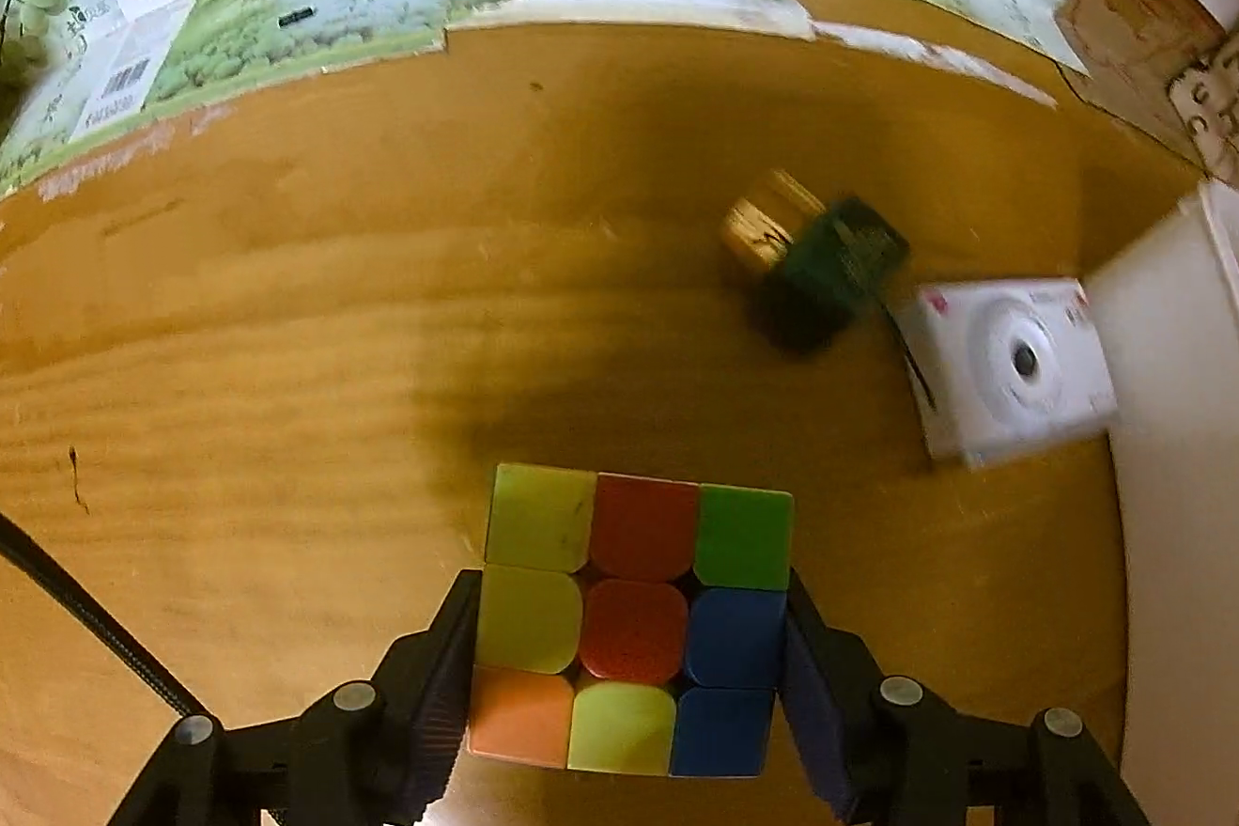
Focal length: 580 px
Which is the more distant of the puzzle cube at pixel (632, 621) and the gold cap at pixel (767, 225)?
The gold cap

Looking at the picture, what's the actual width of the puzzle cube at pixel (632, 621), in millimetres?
17 mm

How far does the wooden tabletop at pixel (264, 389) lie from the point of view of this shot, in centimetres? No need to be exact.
15 cm

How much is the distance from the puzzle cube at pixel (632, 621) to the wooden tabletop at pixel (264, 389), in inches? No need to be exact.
5 in

